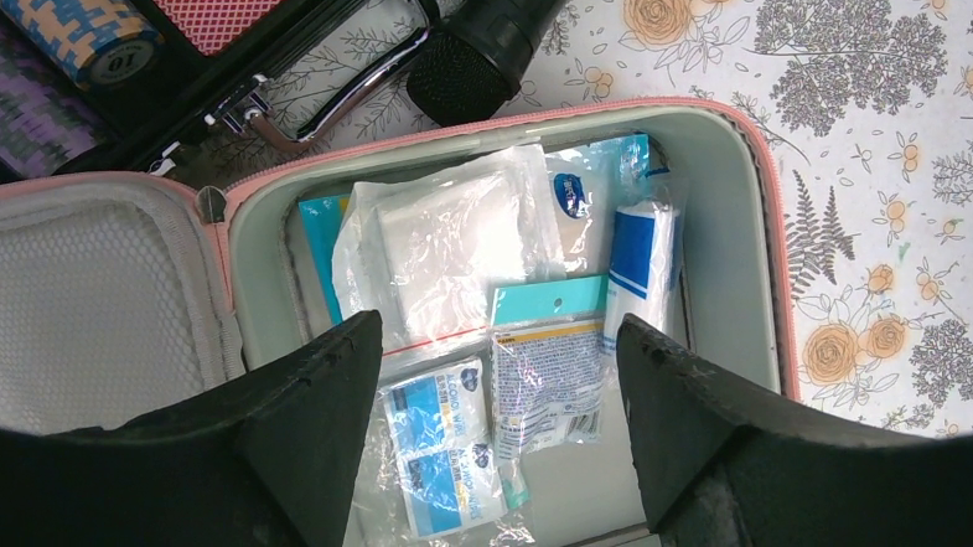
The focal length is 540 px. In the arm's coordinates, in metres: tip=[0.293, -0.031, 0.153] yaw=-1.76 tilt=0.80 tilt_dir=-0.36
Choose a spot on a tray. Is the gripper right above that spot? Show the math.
Tray: at (570, 491)
Where the gripper would land: (461, 277)
Error right in the image ≈ 0.067 m
Error up in the image ≈ -0.133 m
Image right, in the arm's axes = (cos(yaw), sin(yaw)) = (cos(-1.76), sin(-1.76)) = (-0.188, -0.982)
Image up, in the arm's axes = (-sin(yaw), cos(yaw)) = (0.982, -0.188)
Move = error right * image right + error up * image up = 0.067 * (-0.188, -0.982) + (-0.133) * (0.982, -0.188) = (-0.143, -0.041) m
Goal = tip + move = (0.293, -0.031) + (-0.143, -0.041) = (0.150, -0.072) m
Length of the move = sqrt((-0.143)^2 + (-0.041)^2) = 0.149 m
Lined up (within 0.02 m)? 0.149 >= 0.02, so no
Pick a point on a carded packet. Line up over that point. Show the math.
Carded packet: at (549, 362)
Where the gripper would land: (461, 277)
Error right in the image ≈ 0.045 m
Error up in the image ≈ -0.045 m
Image right, in the arm's axes = (cos(yaw), sin(yaw)) = (cos(-1.76), sin(-1.76)) = (-0.188, -0.982)
Image up, in the arm's axes = (-sin(yaw), cos(yaw)) = (0.982, -0.188)
Move = error right * image right + error up * image up = 0.045 * (-0.188, -0.982) + (-0.045) * (0.982, -0.188) = (-0.053, -0.036) m
Goal = tip + move = (0.293, -0.031) + (-0.053, -0.036) = (0.240, -0.067) m
Length of the move = sqrt((-0.053)^2 + (-0.036)^2) = 0.064 m
Lined up before moving (within 0.02 m)? 0.064 >= 0.02, so no
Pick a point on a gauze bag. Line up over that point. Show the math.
Gauze bag: at (459, 237)
Where the gripper would land: (461, 277)
Error right in the image ≈ -0.001 m
Error up in the image ≈ 0.018 m
Image right, in the arm's axes = (cos(yaw), sin(yaw)) = (cos(-1.76), sin(-1.76)) = (-0.188, -0.982)
Image up, in the arm's axes = (-sin(yaw), cos(yaw)) = (0.982, -0.188)
Move = error right * image right + error up * image up = -0.001 * (-0.188, -0.982) + 0.018 * (0.982, -0.188) = (0.018, -0.002) m
Goal = tip + move = (0.293, -0.031) + (0.018, -0.002) = (0.311, -0.033) m
Length of the move = sqrt(0.018^2 + (-0.002)^2) = 0.018 m
Lined up before moving (within 0.02 m)? 0.018 < 0.02, so yes
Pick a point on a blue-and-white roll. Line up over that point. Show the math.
Blue-and-white roll: at (642, 263)
Where the gripper would land: (461, 277)
Error right in the image ≈ 0.089 m
Error up in the image ≈ 0.005 m
Image right, in the arm's axes = (cos(yaw), sin(yaw)) = (cos(-1.76), sin(-1.76)) = (-0.188, -0.982)
Image up, in the arm's axes = (-sin(yaw), cos(yaw)) = (0.982, -0.188)
Move = error right * image right + error up * image up = 0.089 * (-0.188, -0.982) + 0.005 * (0.982, -0.188) = (-0.012, -0.088) m
Goal = tip + move = (0.293, -0.031) + (-0.012, -0.088) = (0.281, -0.119) m
Length of the move = sqrt((-0.012)^2 + (-0.088)^2) = 0.089 m
Lined up before moving (within 0.02 m)? 0.089 >= 0.02, so no
